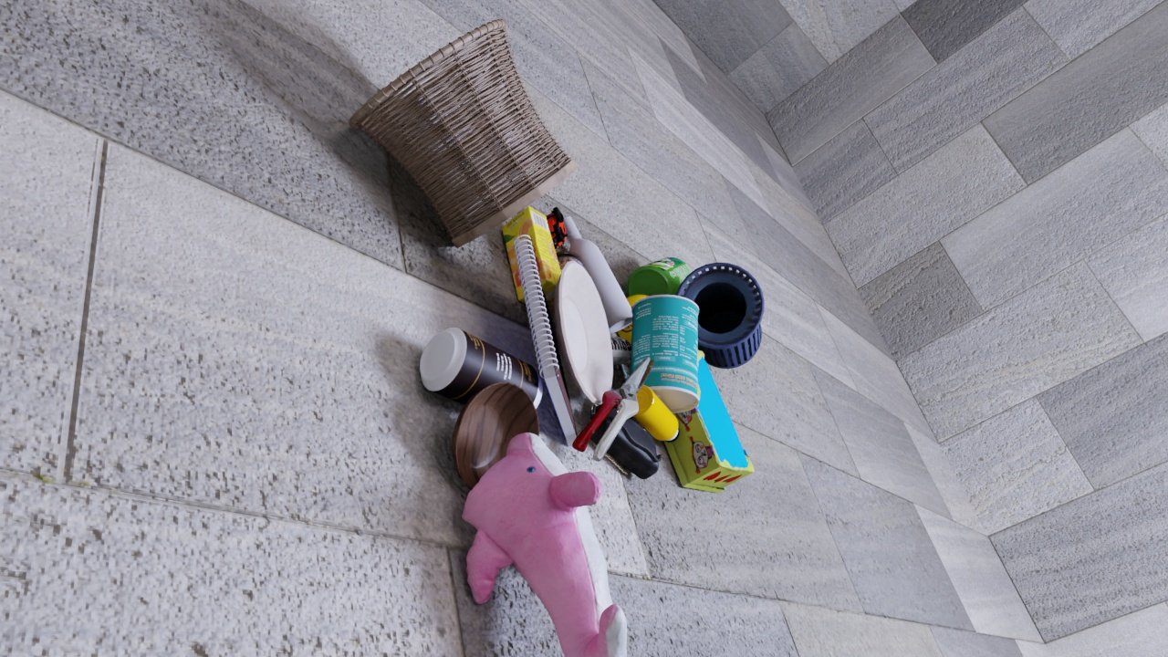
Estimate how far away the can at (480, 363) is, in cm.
90.8
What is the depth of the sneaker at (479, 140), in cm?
121.1
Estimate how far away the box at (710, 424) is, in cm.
128.3
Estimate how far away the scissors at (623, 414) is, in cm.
106.3
